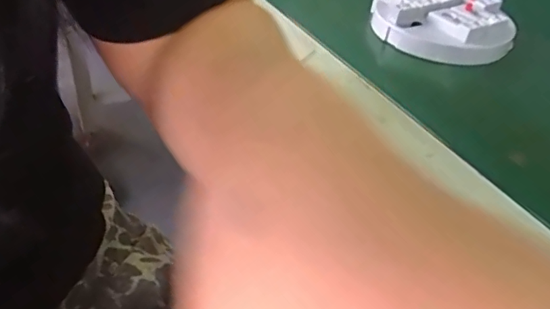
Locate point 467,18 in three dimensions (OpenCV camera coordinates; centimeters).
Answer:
(14.0, -9.9, 39.7)

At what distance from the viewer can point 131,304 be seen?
332 mm

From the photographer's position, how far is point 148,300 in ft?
1.115

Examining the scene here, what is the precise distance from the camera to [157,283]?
35.2 centimetres

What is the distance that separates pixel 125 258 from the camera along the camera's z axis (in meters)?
0.375

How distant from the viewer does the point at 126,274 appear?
14.05 inches

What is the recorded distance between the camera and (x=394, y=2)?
424 millimetres

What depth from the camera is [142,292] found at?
1.124 feet

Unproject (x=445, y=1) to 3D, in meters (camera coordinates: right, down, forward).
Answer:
(0.132, -0.119, 0.425)

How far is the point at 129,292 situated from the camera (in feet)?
1.115

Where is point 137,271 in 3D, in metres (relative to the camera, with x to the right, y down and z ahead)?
(-0.102, 0.087, 0.362)

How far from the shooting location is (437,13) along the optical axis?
1.317 feet
